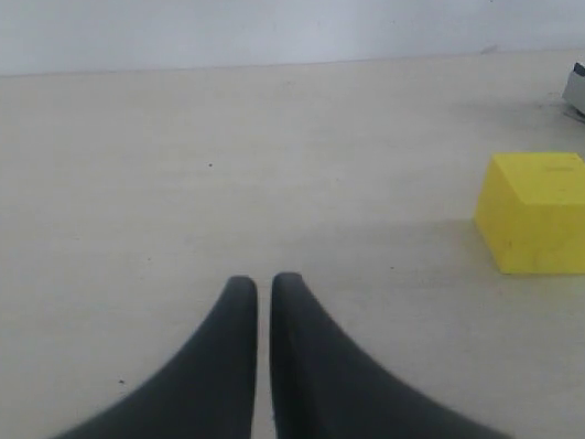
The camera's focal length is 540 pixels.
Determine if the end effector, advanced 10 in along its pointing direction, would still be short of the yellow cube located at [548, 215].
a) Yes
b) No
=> b
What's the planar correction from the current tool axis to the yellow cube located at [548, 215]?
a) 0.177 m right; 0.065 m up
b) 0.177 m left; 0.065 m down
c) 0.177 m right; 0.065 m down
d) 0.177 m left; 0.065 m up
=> c
